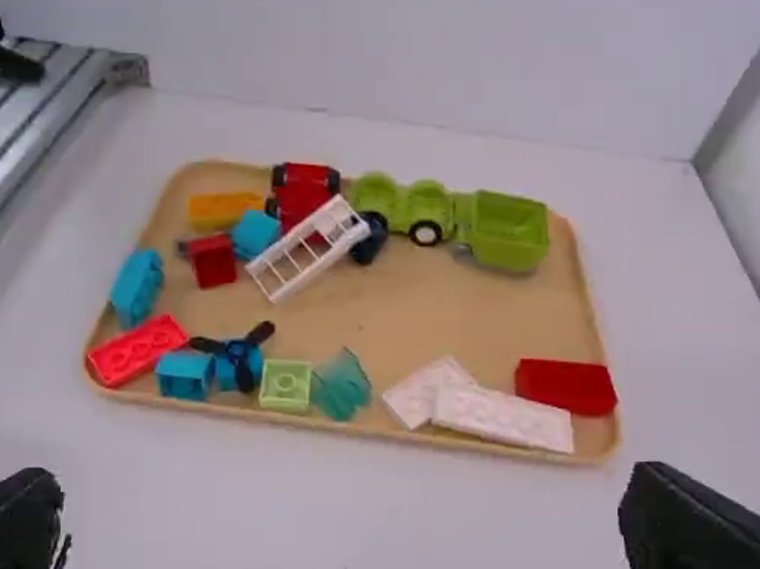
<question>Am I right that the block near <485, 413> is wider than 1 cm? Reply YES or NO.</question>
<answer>YES.</answer>
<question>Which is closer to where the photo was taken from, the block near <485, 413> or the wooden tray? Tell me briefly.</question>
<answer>The block is closer to the camera.</answer>
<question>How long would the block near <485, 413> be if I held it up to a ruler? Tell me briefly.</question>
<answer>Looks like 9.5 cm.</answer>
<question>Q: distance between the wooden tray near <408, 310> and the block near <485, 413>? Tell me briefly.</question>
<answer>Roughly 11.3 cm.</answer>
